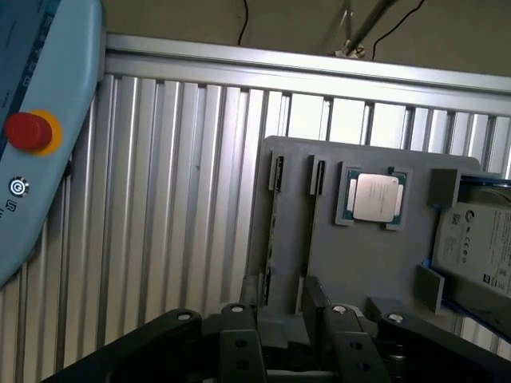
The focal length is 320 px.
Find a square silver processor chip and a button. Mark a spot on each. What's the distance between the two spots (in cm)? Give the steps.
Square silver processor chip: at (377, 191), depth ≈ 28.2 cm
Button: at (29, 133), depth ≈ 23.7 cm
Gap across the image ≈ 28.6 cm
Depth gap = 28.2 - 23.7 = 4.5 cm
Total distance = sqrt(gap across the image^2 + depth gap^2) = sqrt(28.6^2 + 4.5^2) = 29.0 cm
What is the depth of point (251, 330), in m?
0.091
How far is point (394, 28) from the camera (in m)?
1.093
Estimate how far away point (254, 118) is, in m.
0.300
